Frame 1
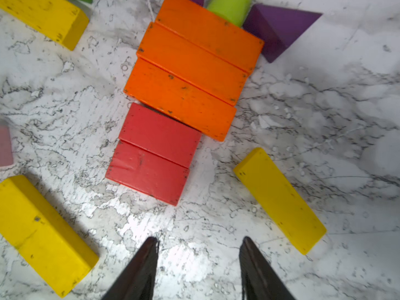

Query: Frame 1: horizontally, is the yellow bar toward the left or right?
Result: right
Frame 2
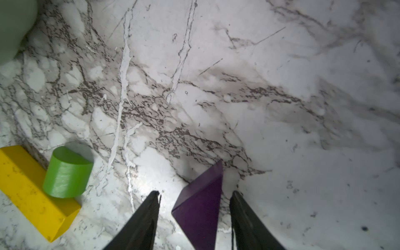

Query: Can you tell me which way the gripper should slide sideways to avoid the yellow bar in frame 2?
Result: right
